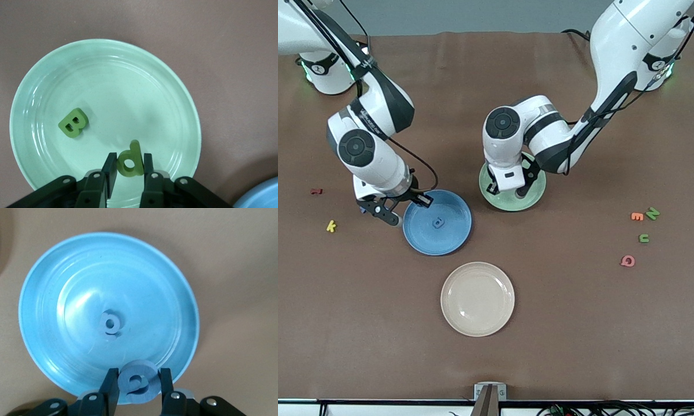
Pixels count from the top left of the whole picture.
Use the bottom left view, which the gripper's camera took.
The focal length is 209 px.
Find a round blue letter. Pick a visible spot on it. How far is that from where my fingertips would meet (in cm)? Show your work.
Where the fingertips would meet: at (138, 379), depth ≈ 16.4 cm
Round blue letter: at (138, 382), depth ≈ 14.6 cm
Ahead = object depth - fingertip depth = 14.6 - 16.4 = -1.8 cm
Right of the fingertips ≈ 0.1 cm
Down from the fingertips ≈ -0.4 cm
Total distance = √(ahead² + right² + down²) = √((-1.8)² + 0.1² + (-0.4)²) = 1.8 cm
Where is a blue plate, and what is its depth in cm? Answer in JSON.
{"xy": [71, 281], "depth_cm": 23.6}
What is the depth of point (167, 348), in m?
0.245
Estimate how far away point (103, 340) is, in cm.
25.3
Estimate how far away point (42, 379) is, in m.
0.282
